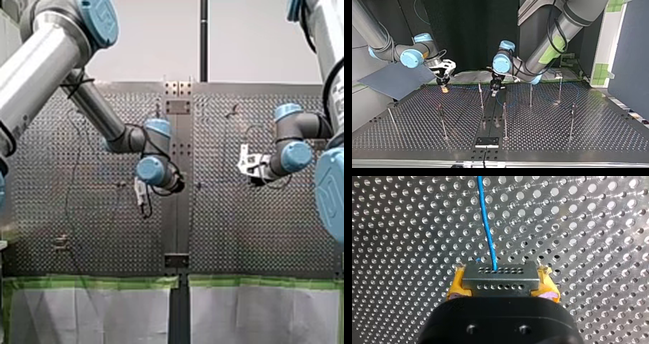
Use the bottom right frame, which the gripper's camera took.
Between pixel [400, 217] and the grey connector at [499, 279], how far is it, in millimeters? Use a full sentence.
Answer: In the real scene, the grey connector at [499, 279] and pixel [400, 217] are separated by 256 mm, point to point.
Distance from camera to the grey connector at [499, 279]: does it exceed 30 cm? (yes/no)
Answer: no
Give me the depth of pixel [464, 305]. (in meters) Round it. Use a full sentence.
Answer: From the viewpoint of this photo, pixel [464, 305] is 0.09 m away.
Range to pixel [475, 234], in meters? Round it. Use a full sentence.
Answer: From where the picture was taken, pixel [475, 234] is about 0.29 m away.
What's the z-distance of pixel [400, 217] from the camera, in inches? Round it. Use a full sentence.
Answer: Pixel [400, 217] has a depth from the camera of 12 in.
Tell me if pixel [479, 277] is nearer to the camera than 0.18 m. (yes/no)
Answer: yes
